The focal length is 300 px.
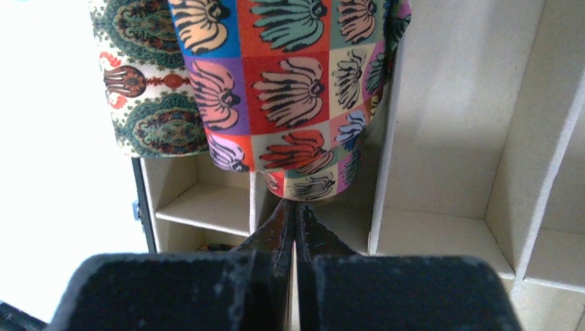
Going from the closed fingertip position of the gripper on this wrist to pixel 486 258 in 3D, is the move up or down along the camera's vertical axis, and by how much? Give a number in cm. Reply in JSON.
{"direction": "down", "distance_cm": 2.3}

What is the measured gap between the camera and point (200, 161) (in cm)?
19.0

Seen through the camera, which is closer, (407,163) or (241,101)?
(241,101)

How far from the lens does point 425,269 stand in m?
0.032

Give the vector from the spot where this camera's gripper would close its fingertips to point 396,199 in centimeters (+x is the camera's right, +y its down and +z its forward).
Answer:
(5.8, 0.1, 1.7)

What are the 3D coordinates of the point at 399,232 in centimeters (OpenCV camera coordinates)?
(5.2, 3.3, 14.7)

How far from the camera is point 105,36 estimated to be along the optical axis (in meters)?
0.102

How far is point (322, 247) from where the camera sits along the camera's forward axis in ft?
0.272

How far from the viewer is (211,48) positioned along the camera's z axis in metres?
0.069

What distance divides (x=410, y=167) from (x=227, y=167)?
0.109m

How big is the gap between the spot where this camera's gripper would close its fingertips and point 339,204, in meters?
0.037

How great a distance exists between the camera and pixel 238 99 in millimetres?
74

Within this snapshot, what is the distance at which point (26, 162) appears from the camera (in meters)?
0.246

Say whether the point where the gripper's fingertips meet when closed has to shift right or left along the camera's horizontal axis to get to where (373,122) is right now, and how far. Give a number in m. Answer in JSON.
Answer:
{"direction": "right", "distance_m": 0.042}

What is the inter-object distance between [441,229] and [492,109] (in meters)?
0.063

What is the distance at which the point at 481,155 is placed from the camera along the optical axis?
0.482ft

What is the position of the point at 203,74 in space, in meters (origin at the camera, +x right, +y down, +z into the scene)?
(-0.022, -0.022, 0.072)

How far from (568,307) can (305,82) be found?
0.195m

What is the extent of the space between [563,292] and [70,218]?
13.92 inches

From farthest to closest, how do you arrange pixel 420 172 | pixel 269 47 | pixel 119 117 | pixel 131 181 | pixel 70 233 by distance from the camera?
1. pixel 70 233
2. pixel 131 181
3. pixel 420 172
4. pixel 119 117
5. pixel 269 47

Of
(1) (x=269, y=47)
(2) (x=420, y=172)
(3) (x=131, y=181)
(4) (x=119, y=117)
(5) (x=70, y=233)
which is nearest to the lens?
(1) (x=269, y=47)

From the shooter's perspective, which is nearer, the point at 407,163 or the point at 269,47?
the point at 269,47

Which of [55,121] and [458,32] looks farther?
[55,121]

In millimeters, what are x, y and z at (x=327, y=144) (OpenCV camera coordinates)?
(10, -6, 89)

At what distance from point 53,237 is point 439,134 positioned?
331 millimetres

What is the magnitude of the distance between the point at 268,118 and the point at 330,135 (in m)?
0.021

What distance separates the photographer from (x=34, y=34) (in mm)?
200
